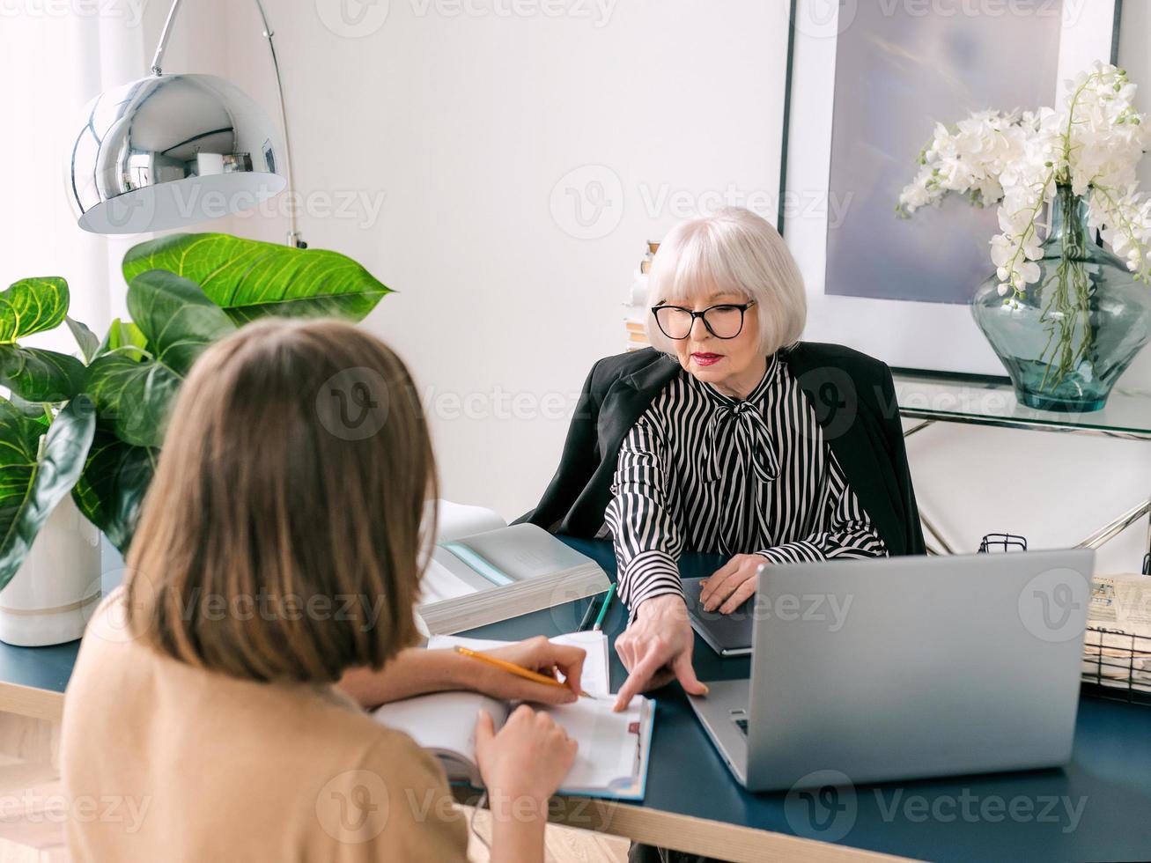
Could you figure out which of the open notebook at (580, 719) and the black eyeglasses at (711, 318) is farther away? Use a full sentence.
Between the open notebook at (580, 719) and the black eyeglasses at (711, 318), the greater distance from the camera belongs to the black eyeglasses.
How far does the yellow pencil at (516, 668) lie from the point of view of this shot? Use a full sentence.
The camera sees the yellow pencil at (516, 668) at a depth of 5.9 ft.
Length of the silver laptop at (904, 670)? Use a full sentence.
The overall length of the silver laptop at (904, 670) works out to 1.3 ft.
How long is the yellow pencil at (516, 668) at its longest point? Use a full sentence.
The maximum extent of the yellow pencil at (516, 668) is roughly 0.5 ft.
the open notebook at (580, 719) vs the black eyeglasses at (711, 318), which is bigger irl
Use a full sentence.
Comparing the real dimensions of the open notebook at (580, 719) and the black eyeglasses at (711, 318), the bigger is the open notebook.
